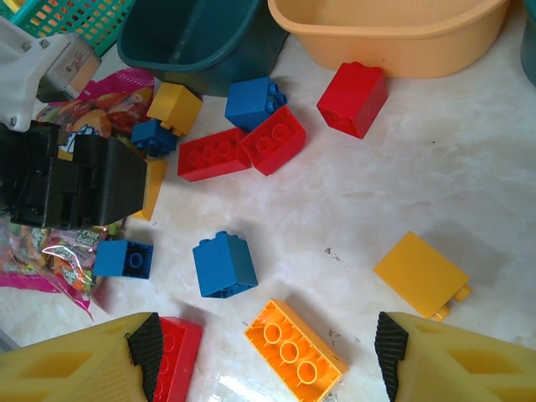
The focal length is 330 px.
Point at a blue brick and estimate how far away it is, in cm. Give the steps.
Position in the image: (224, 265)
Endpoints: (196, 271), (251, 257)
Apparent size = sqrt((251 - 196)**2 + (271 - 257)**2) = 57 px
True size ~ 4.3 cm
Distance from the camera = focal length * true size / apparent size = 330 * 4.3 / 57 = 24.9 cm
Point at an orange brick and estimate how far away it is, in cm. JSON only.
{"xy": [295, 353], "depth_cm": 21.0}
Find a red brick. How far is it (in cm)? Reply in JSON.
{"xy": [174, 361], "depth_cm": 24.2}
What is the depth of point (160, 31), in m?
0.358
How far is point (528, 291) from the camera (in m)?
0.180
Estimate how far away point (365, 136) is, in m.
0.249
